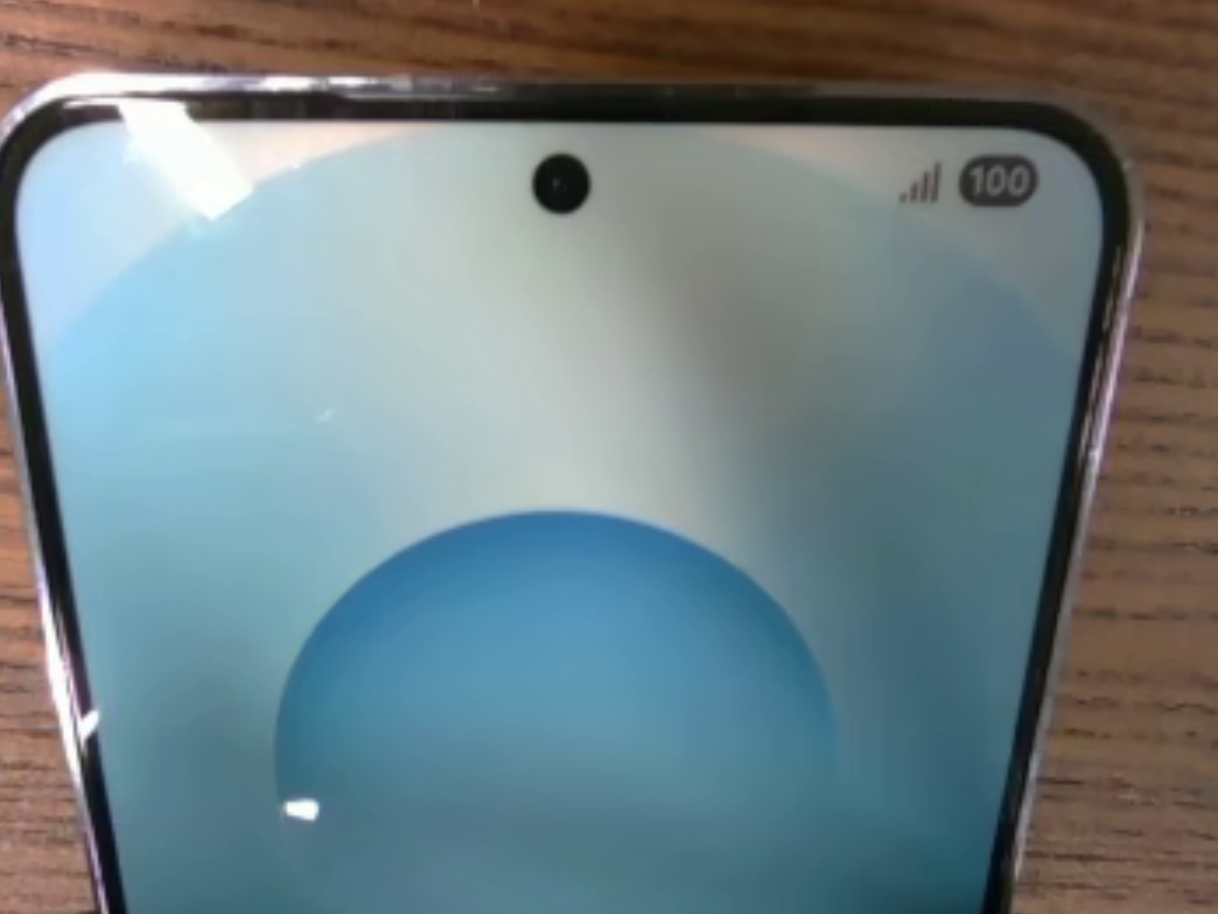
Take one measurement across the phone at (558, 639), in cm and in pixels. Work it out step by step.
True span ≈ 7.4 cm
Edge pixels: (47, 639), (1058, 639)
Span in the image = 1058 − 47 = 1011 px
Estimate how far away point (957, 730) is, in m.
0.085
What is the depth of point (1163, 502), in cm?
9.4
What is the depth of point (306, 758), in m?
0.084
